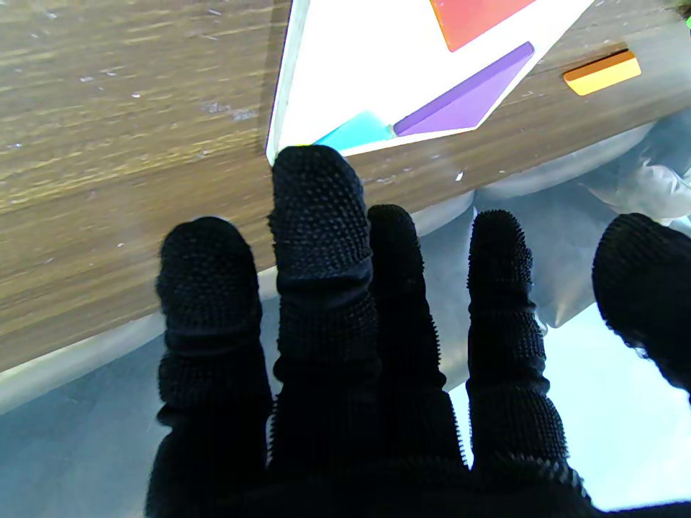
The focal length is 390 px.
1. Where along the depth axis is pixel (x=181, y=26), counting from the camera?
A: 254 millimeters
B: 75 millimeters
C: 138 millimeters
C
2. Tell me the distance from the viewpoint to pixel (x=521, y=428).
A: 70 millimeters
B: 98 millimeters
C: 50 millimeters
B
3. Out of pixel (x=484, y=198) and pixel (x=332, y=275), which is closer in?
A: pixel (x=484, y=198)
B: pixel (x=332, y=275)
B
4. what is distance of pixel (x=50, y=344) to the camera
A: 381 millimeters
B: 719 millimeters
A
5. depth of pixel (x=507, y=27)
A: 89 millimeters
B: 187 millimeters
B
6. Say how far pixel (x=521, y=428) is from pixel (x=181, y=26).
A: 164 millimeters
B: 355 millimeters
A
7. For this image, determine the depth of pixel (x=37, y=240).
A: 101 millimeters
B: 46 millimeters
C: 21 millimeters
D: 221 millimeters
D
